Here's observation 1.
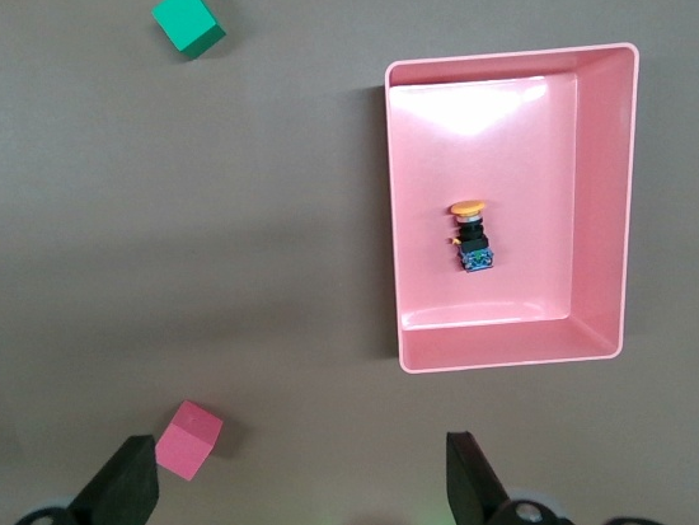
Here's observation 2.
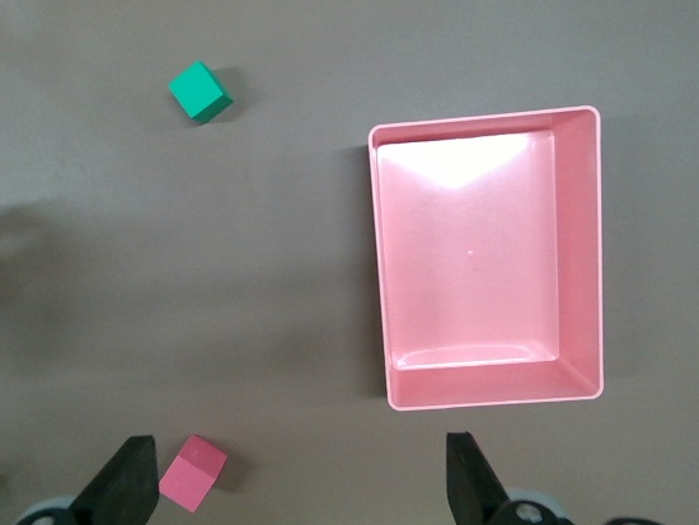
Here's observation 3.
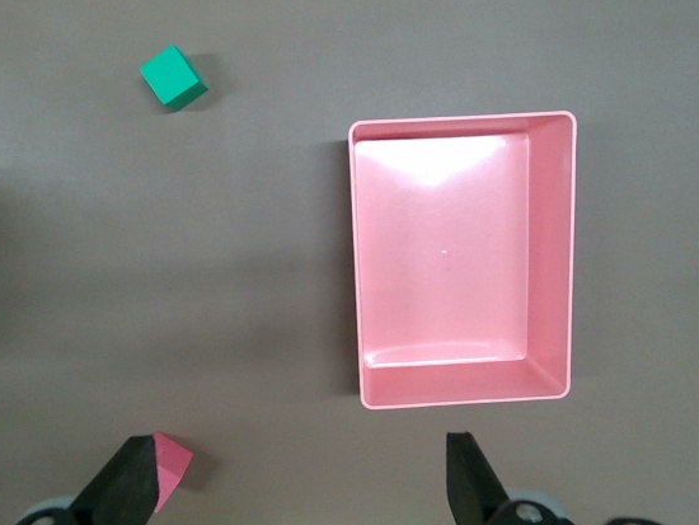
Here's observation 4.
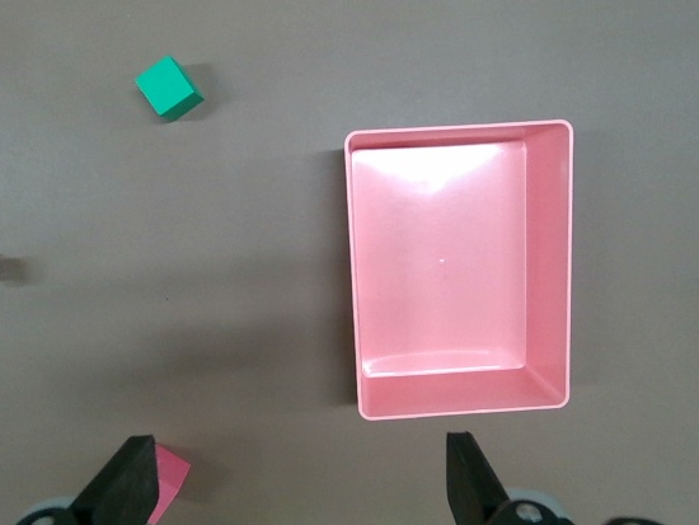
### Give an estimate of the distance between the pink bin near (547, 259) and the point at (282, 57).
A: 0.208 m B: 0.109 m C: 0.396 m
C

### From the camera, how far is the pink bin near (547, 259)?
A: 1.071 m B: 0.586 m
B

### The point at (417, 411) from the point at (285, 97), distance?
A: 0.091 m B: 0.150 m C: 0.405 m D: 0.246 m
C

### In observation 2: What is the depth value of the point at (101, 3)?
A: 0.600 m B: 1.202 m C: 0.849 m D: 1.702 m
A

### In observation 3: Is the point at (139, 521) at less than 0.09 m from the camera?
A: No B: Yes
A

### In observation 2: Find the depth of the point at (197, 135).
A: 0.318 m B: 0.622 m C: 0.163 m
B

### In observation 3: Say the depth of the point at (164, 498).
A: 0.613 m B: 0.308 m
A

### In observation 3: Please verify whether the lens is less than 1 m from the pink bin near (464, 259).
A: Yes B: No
A

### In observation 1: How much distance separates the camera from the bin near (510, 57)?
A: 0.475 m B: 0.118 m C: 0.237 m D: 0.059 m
A

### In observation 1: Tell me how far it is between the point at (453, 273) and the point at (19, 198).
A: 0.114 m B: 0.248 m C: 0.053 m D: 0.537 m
D

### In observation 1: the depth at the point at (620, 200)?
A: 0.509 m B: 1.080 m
A

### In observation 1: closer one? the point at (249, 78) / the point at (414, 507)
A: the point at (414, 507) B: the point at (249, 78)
B

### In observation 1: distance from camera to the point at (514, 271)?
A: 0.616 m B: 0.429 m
A

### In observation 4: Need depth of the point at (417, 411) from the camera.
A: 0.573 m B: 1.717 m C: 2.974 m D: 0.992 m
A

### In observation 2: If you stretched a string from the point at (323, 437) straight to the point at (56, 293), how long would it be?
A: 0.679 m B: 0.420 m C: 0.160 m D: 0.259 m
B

